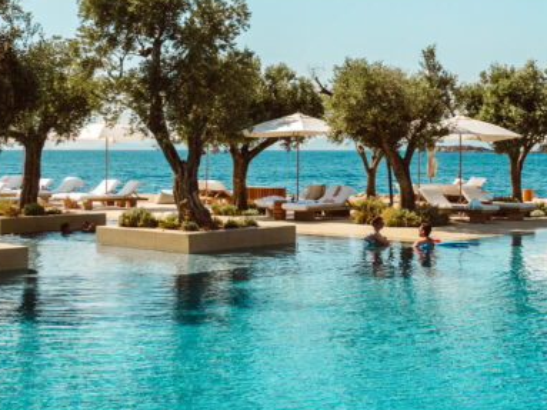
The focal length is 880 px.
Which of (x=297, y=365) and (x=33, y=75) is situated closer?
(x=297, y=365)

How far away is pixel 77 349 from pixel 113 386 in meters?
1.69

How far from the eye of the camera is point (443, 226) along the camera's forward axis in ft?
79.0

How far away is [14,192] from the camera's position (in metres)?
33.9

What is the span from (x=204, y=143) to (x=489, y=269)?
27.0 feet

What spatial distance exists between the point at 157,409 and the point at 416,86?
16893 mm

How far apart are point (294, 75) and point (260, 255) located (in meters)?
12.1

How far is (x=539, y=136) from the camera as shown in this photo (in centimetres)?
3041

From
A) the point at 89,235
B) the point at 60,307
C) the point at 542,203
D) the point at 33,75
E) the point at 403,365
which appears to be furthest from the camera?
the point at 542,203

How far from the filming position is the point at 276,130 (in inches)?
1036

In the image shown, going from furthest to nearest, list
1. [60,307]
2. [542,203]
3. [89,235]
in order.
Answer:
1. [542,203]
2. [89,235]
3. [60,307]

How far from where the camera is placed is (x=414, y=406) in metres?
8.42

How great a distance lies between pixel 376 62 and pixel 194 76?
669 centimetres

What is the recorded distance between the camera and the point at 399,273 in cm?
1634

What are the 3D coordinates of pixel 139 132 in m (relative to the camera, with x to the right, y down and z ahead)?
(-3.15, -1.76, 21.19)

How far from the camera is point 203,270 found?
56.2 feet

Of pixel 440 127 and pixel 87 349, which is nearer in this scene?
pixel 87 349

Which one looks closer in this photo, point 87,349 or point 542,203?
point 87,349

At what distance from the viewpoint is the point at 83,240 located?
74.4 ft

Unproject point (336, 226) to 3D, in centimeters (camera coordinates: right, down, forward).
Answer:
(178, 58, 2467)

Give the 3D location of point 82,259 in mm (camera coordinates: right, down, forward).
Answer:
(-3938, 1078, 19099)

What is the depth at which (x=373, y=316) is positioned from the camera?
41.1 feet

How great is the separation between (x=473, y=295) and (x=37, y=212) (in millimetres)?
14871
